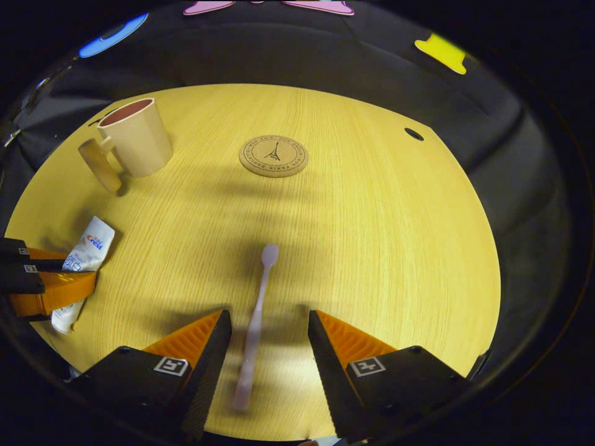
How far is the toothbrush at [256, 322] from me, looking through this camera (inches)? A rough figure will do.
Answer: 6 inches
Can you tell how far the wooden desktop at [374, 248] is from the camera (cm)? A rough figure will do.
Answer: 21 centimetres
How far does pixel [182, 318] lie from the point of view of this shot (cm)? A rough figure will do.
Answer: 14 centimetres
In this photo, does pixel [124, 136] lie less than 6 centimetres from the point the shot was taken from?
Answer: no
